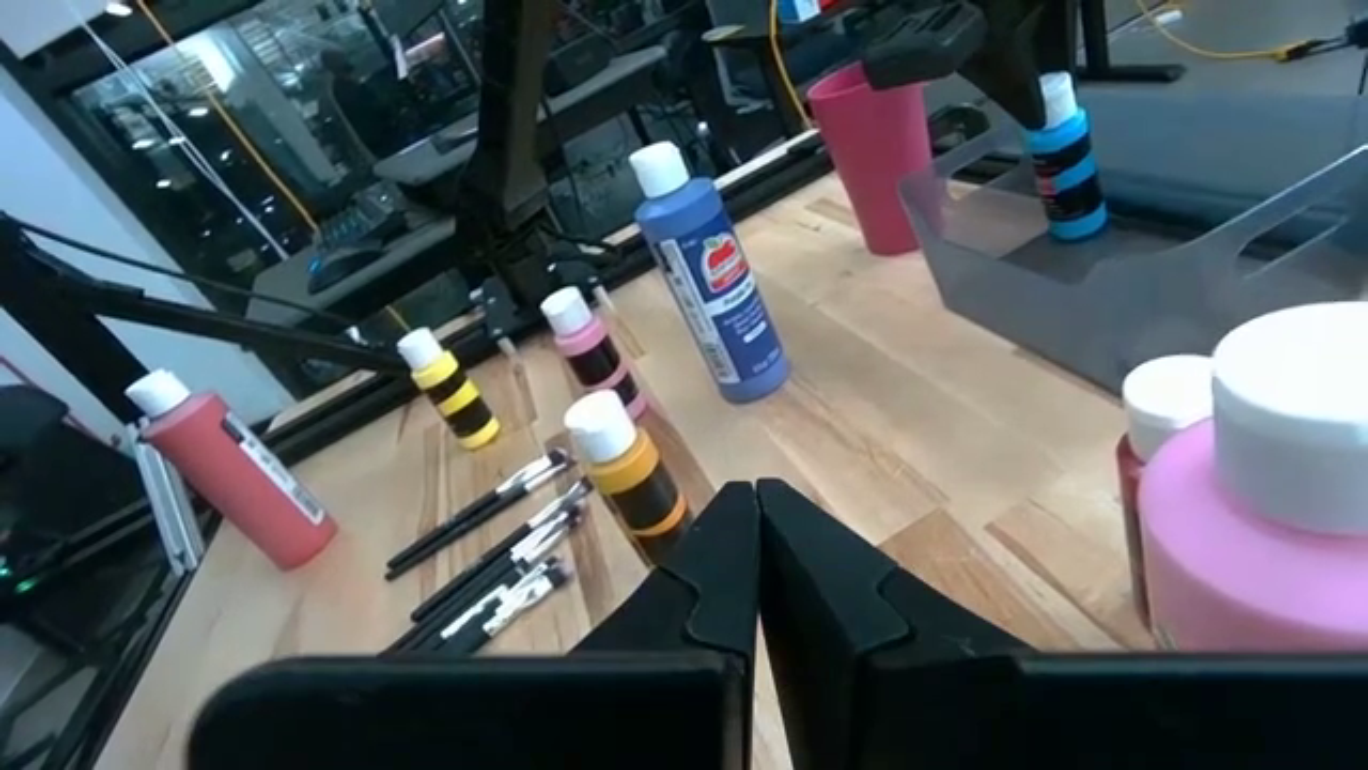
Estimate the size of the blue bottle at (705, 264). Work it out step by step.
Actual size ≈ 16.6 cm
Edge pixels: (648, 146), (768, 392)
Size in pixels = √((768 - 648)² + (392 - 146)²) = 274 px
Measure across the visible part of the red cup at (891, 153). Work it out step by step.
Actual size ≈ 6.8 cm
Edge pixels: (838, 175), (929, 138)
Size in pixels = √((929 - 838)² + (175 - 138)²) = 98 px
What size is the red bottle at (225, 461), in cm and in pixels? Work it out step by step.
Actual size ≈ 16.5 cm
Edge pixels: (144, 379), (317, 553)
Size in pixels = √((317 - 144)² + (553 - 379)²) = 245 px
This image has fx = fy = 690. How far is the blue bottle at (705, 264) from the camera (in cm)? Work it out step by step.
Distance from the camera = focal length × actual size / size in pixels = 690 × 16.6 / 274 = 41.8 cm
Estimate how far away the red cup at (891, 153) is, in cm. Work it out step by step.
Distance from the camera = focal length × actual size / size in pixels = 690 × 6.8 / 98 = 47.9 cm
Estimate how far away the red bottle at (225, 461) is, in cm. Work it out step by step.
Distance from the camera = focal length × actual size / size in pixels = 690 × 16.5 / 245 = 46.5 cm
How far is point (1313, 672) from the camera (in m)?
0.035
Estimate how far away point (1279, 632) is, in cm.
12.7
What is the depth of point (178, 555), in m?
0.587
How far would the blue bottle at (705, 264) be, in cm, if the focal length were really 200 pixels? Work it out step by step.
Distance from the camera = focal length × actual size / size in pixels = 200 × 16.6 / 274 = 12.1 cm
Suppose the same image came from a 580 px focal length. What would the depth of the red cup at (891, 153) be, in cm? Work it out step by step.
Distance from the camera = focal length × actual size / size in pixels = 580 × 6.8 / 98 = 40.2 cm
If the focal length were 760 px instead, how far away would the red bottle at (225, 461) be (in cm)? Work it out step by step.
Distance from the camera = focal length × actual size / size in pixels = 760 × 16.5 / 245 = 51.2 cm
